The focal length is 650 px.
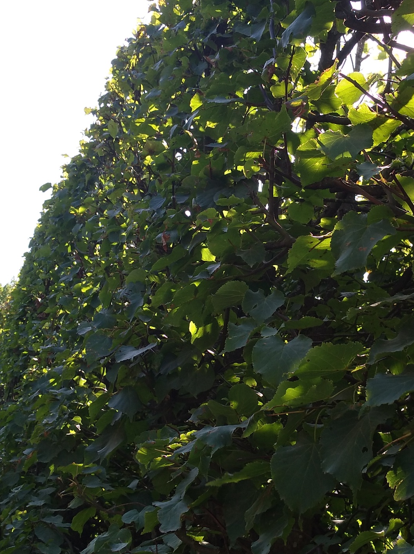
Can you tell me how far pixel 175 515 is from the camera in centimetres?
171

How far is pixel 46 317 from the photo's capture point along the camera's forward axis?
6.88m

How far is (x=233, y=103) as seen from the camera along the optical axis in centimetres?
246

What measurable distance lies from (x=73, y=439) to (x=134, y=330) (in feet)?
3.11

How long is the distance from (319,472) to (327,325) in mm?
820

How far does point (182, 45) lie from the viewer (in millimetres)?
3406

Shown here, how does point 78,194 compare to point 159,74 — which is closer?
point 159,74

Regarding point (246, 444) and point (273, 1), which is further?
point (273, 1)

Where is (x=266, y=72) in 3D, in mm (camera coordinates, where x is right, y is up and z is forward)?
(201, 680, 2144)

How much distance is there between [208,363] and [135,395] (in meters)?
0.33

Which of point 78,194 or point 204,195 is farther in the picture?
point 78,194

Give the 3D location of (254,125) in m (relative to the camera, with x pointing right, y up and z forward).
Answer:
(0.14, 0.43, 1.85)

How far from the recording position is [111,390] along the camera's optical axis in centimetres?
297

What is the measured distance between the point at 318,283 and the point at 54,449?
1872 millimetres

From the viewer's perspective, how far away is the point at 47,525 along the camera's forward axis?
371 cm

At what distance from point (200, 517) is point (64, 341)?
314cm

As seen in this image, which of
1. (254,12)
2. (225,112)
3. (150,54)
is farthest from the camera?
(150,54)

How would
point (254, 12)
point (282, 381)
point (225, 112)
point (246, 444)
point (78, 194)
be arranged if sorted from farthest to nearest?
1. point (78, 194)
2. point (254, 12)
3. point (225, 112)
4. point (246, 444)
5. point (282, 381)

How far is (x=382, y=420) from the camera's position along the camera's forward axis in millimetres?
1244

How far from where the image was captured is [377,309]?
160 centimetres

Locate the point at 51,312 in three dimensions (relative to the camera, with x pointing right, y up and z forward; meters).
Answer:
(-1.44, -0.33, 6.21)

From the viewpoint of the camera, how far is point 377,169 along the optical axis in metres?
1.29

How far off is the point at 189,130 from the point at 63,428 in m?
1.64
